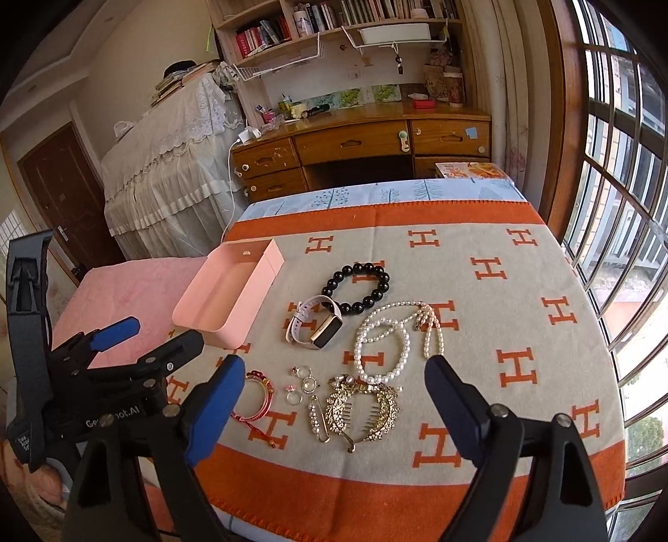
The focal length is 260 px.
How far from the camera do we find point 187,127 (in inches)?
39.84

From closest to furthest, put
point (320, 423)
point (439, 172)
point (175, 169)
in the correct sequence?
point (320, 423) < point (439, 172) < point (175, 169)

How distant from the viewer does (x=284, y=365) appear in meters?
0.290

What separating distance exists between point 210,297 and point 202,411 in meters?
0.384

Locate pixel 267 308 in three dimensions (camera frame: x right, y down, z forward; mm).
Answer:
(-98, 30, 362)

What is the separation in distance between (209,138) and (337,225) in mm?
1120

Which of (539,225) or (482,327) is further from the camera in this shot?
(539,225)

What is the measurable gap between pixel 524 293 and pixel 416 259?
165 millimetres

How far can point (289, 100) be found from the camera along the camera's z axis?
1.212 metres

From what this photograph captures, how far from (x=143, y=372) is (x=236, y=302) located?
0.215 m

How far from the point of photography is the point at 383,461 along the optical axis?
0.193 meters

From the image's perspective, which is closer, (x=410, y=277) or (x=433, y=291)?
(x=433, y=291)

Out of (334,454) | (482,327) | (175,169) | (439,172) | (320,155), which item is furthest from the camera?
(175,169)

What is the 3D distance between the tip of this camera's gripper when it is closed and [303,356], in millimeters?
175

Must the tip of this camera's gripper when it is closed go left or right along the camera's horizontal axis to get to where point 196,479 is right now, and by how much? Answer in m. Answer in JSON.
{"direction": "left", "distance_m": 0.037}

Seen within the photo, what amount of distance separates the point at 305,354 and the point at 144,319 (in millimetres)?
669

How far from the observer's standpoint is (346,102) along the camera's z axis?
1.219 metres

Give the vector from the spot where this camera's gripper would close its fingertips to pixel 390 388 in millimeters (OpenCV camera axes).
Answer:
(55, 65, 108)

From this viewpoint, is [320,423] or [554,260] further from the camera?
[554,260]

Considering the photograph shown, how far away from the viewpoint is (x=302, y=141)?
97.6 cm

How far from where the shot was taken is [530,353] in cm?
21.6

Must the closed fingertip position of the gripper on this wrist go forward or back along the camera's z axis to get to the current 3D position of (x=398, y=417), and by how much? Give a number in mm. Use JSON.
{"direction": "forward", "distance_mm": 90}

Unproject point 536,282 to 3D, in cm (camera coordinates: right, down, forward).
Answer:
(27.8, -0.7, 27.1)

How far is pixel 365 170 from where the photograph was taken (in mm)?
1162

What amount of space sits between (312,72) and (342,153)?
71.1 centimetres

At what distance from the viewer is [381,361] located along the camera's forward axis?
266mm

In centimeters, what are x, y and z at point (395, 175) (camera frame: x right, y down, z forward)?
(28.9, -53.1, 110.4)
